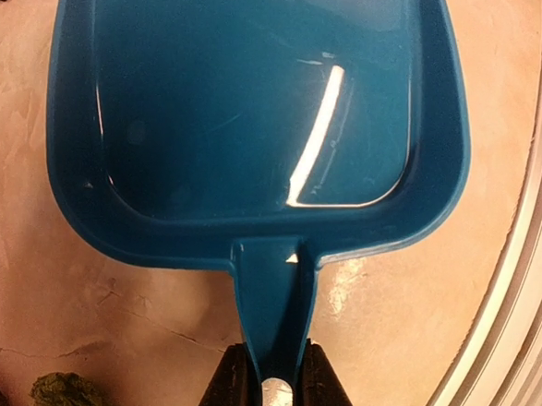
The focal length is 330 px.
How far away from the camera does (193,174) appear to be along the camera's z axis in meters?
0.111

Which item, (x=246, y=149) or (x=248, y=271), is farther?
(x=246, y=149)

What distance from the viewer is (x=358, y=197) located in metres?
0.113

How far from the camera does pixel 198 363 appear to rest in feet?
0.380

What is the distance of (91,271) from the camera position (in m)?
0.114

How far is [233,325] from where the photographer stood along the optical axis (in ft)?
0.381

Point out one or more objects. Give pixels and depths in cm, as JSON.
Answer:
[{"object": "empty dustpan", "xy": [249, 113], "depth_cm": 11.2}]

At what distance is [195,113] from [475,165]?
11.5 centimetres

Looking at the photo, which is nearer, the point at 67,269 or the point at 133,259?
the point at 133,259

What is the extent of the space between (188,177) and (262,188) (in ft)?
0.086

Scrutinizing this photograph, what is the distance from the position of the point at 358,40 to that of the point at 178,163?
83 millimetres

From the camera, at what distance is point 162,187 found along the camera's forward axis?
111 millimetres

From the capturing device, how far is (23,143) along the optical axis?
0.369 ft

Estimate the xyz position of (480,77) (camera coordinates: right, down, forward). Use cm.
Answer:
(9.5, -5.6, 11.9)

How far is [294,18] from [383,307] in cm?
11.7

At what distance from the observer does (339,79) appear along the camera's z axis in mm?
113

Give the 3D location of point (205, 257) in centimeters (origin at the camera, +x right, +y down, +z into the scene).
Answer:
(-1.7, 1.4, 8.3)
